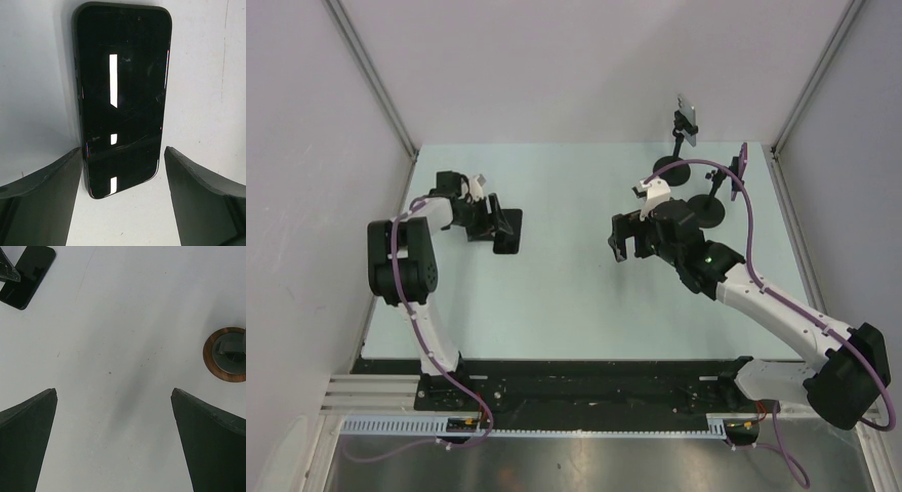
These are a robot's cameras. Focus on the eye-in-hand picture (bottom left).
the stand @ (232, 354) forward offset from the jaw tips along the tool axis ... 140 mm
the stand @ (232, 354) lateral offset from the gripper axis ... right 190 mm
